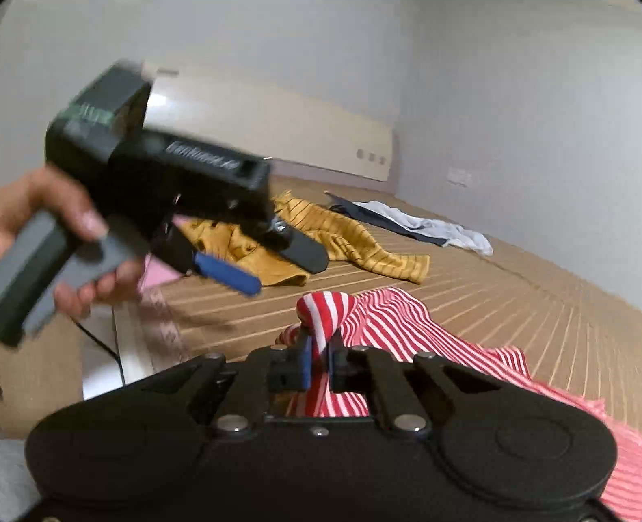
Less than 1000 mm between the lens and the bed mat located at (525, 306)? True or false?
Answer:
True
Depth to the red-striped shirt located at (436, 334), please. In mm, please.
Answer:
Around 304 mm.
the depth at the spot at pixel (378, 392) in mm?
Answer:
Roughly 71 mm.
From where this photo was taken, how far away is the spot at pixel (527, 175) in mm?
Answer:
It's roughly 1509 mm from the lens.
The spot at pixel (64, 298) nearer to the lens than the spot at pixel (426, 281)? True or false?
Answer:
True
Not the pixel distance, the real one: how far is the red-striped shirt located at (436, 334) from the spot at pixel (527, 175) in mm?
Answer:
Looks like 1765 mm.
please estimate depth for the spot at pixel (280, 120)
In mm, please.
Answer:
The depth is 1612 mm.
From the camera, how far is the spot at pixel (344, 386) in mm?
Answer:
It's about 96 mm away.
